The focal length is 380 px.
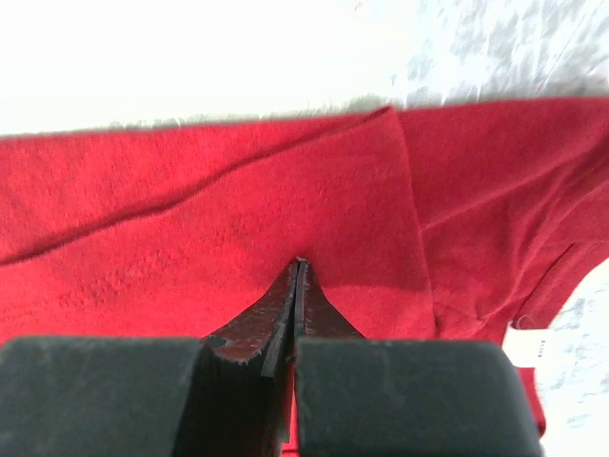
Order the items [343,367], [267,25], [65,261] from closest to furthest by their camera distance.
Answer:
[343,367], [267,25], [65,261]

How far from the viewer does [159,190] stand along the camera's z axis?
5.01 inches

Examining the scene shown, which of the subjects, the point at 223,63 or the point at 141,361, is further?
the point at 223,63

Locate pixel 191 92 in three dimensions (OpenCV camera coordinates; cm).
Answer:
(-3.7, -4.1, 11.4)

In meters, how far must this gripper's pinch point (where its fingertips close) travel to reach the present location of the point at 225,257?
0.029

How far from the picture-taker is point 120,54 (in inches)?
4.17

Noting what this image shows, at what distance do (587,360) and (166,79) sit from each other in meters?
0.269

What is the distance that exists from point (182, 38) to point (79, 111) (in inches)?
1.54

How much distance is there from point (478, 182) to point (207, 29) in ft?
0.348

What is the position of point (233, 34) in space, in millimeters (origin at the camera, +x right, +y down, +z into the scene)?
(-23, -55, 107)

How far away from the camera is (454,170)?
0.138 metres

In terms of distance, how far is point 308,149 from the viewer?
0.126 m

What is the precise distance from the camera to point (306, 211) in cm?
13.8

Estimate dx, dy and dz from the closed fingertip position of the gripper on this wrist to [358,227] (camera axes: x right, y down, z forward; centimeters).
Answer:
(2.3, -1.8, -0.5)

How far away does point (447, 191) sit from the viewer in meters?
0.142

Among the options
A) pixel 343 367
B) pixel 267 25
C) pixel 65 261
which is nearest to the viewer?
pixel 343 367

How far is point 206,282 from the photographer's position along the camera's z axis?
147mm

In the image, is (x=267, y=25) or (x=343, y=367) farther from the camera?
(x=267, y=25)

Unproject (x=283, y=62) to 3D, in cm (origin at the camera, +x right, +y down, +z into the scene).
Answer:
(-0.9, -5.0, 11.3)

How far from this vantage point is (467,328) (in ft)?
0.578

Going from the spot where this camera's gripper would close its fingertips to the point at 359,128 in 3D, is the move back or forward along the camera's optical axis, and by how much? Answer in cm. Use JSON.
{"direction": "back", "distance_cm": 2.5}

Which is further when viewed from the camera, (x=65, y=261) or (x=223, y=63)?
(x=65, y=261)

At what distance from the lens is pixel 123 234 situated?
130mm

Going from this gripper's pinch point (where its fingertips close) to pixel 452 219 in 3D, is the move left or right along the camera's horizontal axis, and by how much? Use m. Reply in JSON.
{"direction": "right", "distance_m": 0.061}

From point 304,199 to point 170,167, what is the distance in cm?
4.7
